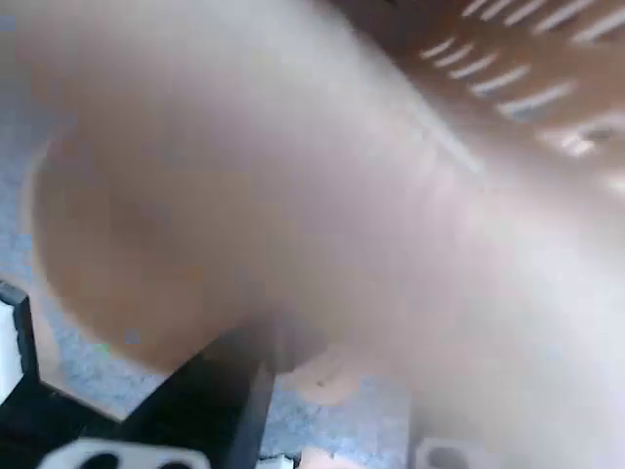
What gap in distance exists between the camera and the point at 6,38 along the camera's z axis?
14.4cm
